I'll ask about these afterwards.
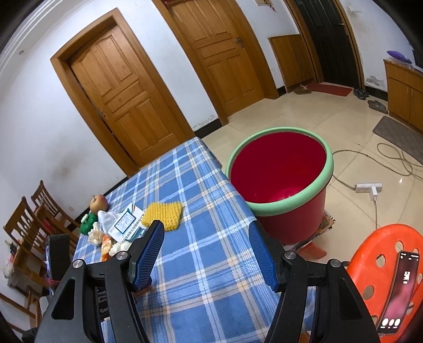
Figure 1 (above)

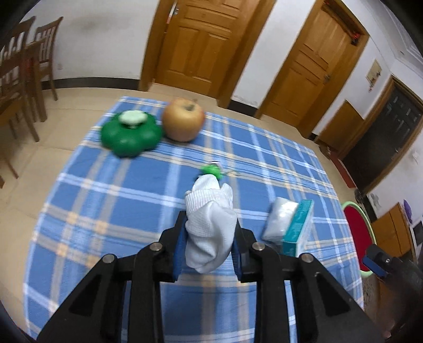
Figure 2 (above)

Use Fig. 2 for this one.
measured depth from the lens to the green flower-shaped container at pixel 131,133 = 19.6 cm
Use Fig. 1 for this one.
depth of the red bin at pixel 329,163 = 22.6 cm
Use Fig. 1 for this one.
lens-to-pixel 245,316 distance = 13.0 cm
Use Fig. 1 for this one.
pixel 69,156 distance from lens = 146.3 cm
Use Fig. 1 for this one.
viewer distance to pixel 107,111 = 165.3 cm
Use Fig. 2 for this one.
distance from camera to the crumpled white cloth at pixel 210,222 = 9.0 cm
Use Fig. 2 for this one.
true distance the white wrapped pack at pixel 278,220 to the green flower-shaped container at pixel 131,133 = 22.0 cm
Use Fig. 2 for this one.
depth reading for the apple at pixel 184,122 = 21.9 cm
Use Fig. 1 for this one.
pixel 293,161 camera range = 41.9 cm
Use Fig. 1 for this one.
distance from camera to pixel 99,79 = 139.0 cm
